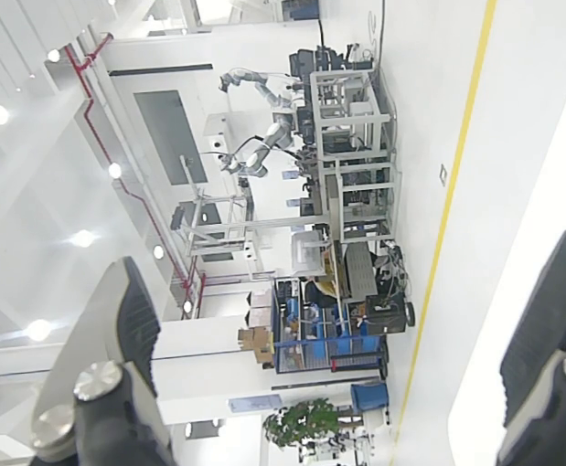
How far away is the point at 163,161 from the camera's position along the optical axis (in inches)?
294.84

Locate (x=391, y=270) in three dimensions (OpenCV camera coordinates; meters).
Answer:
(1.185, 0.392, 4.227)

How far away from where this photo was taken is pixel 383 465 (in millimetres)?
5956

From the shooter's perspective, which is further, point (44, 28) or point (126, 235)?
point (126, 235)

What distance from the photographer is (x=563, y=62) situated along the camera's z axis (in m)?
1.332

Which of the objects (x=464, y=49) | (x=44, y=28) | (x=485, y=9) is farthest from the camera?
(x=44, y=28)

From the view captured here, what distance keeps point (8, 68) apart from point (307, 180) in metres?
3.263

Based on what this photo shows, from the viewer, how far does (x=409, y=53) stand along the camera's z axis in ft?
10.597

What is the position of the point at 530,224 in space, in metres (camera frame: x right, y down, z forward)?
(0.269, -0.009, 0.406)

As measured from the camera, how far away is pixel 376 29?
4244 mm

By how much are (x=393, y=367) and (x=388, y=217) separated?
1936 millimetres

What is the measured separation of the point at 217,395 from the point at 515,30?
5.530m

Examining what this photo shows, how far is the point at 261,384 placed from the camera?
581.4 centimetres

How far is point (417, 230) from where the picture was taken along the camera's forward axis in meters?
3.514

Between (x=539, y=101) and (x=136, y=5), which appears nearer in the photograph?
(x=539, y=101)

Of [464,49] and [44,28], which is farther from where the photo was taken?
[44,28]

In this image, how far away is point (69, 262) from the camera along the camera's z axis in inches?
254.79

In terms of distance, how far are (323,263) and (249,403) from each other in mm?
2601

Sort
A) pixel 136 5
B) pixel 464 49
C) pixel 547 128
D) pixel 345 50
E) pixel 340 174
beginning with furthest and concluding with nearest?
pixel 136 5, pixel 345 50, pixel 340 174, pixel 464 49, pixel 547 128

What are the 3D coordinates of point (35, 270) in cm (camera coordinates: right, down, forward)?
(-330.9, 51.6, 604.3)

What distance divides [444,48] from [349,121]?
4.729ft

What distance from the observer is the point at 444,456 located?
125.11 inches

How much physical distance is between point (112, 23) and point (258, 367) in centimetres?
590.7
